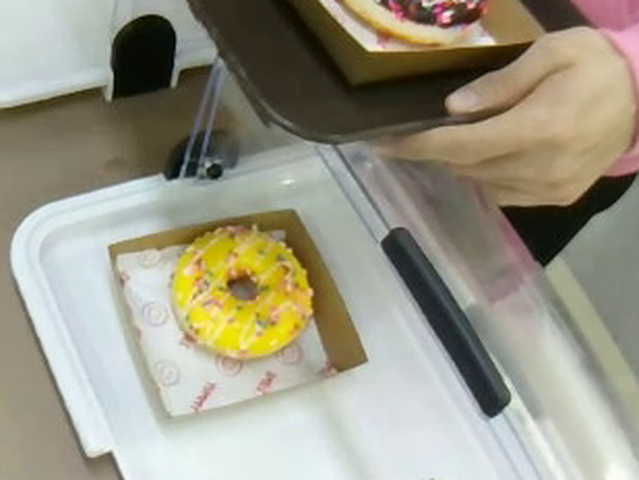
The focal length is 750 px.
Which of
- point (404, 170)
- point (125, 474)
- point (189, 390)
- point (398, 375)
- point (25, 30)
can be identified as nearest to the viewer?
point (404, 170)

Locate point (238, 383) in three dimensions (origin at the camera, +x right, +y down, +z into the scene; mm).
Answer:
(-52, 94, 482)

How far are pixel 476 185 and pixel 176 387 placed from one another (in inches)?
8.92

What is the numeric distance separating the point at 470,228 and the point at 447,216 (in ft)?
0.05

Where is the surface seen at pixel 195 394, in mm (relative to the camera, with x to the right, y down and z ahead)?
(-79, 99, 470)

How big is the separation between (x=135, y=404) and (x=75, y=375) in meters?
0.04

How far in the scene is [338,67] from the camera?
369 millimetres

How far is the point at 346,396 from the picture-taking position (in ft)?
1.66

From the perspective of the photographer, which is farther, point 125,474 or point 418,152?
point 125,474

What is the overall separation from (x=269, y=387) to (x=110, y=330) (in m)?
0.11

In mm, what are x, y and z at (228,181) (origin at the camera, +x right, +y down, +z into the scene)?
(-67, -44, 555)

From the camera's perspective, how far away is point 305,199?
58.5 cm

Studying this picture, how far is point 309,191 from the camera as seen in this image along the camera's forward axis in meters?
0.59

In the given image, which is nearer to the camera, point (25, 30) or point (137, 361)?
point (137, 361)

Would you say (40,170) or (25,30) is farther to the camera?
(25,30)

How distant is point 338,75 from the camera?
36.5 centimetres

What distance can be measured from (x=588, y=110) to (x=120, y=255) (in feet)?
1.02

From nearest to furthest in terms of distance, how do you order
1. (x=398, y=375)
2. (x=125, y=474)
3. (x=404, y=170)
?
(x=404, y=170), (x=125, y=474), (x=398, y=375)

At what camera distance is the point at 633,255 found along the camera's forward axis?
2094mm

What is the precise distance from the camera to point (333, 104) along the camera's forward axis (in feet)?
1.15

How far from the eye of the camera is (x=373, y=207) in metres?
0.36

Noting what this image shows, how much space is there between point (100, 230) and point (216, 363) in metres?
0.12

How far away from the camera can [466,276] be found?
349mm
